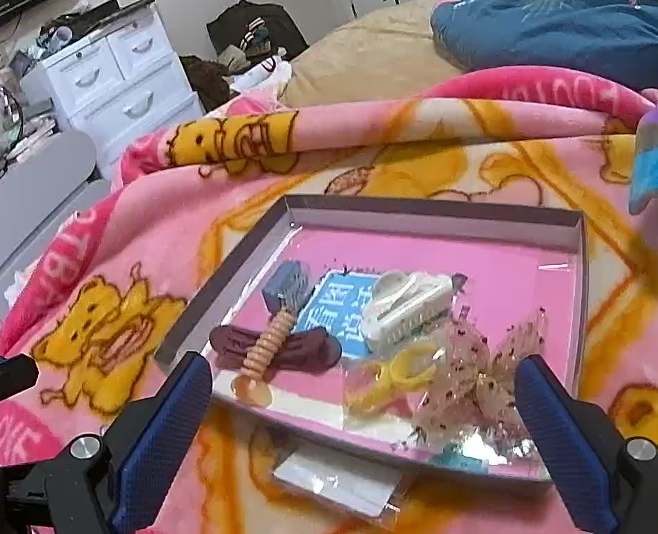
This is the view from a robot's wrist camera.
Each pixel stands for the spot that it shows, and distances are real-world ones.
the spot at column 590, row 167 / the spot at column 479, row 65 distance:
32.9 centimeters
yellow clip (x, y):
column 401, row 371
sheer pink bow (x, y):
column 477, row 379
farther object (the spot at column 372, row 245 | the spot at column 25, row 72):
the spot at column 25, row 72
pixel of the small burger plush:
small burger plush not found
